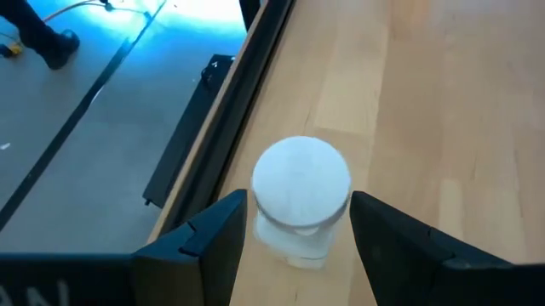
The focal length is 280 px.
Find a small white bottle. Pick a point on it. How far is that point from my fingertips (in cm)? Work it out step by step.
Where the fingertips would meet: at (300, 204), depth ≈ 11.0 cm
Small white bottle: at (301, 173), depth ≈ 10.2 cm
Ahead = object depth - fingertip depth = 10.2 - 11.0 = -0.8 cm
Right of the fingertips ≈ 0.0 cm
Down from the fingertips ≈ -1.2 cm
Distance = sqrt(ahead^2 + right^2 + down^2) = sqrt((-0.8)^2 + 0.0^2 + (-1.2)^2) = 1.4 cm
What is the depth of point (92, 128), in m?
1.34
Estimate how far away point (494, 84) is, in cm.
21.0
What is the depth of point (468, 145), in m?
0.19
